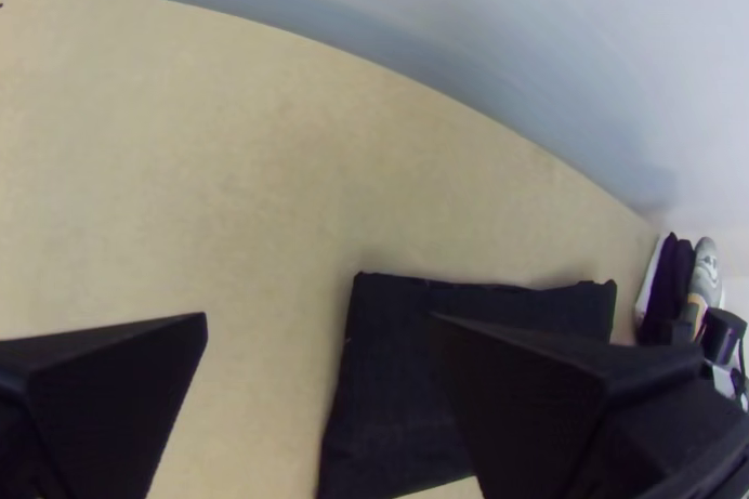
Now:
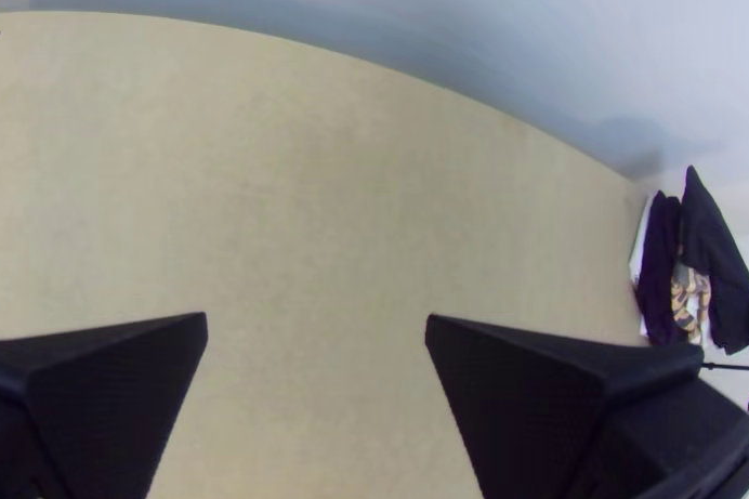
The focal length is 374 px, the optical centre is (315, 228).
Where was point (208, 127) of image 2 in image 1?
[215, 127]
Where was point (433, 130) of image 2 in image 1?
[449, 147]
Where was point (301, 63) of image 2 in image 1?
[318, 65]
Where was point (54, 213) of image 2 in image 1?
[46, 208]
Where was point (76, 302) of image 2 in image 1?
[65, 304]
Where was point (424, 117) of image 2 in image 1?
[441, 132]
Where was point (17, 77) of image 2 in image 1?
[15, 57]
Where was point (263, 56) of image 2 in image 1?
[279, 54]
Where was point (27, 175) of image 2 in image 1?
[19, 165]
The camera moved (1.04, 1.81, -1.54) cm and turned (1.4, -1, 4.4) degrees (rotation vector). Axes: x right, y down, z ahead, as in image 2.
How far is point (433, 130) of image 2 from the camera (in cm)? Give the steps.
Same point in image 1: (449, 147)
Lens distortion: too large to triangulate
Depth: about 34.9 cm
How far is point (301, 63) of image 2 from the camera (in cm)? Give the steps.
Same point in image 1: (318, 65)
Lens distortion: too large to triangulate
Depth: about 31.6 cm
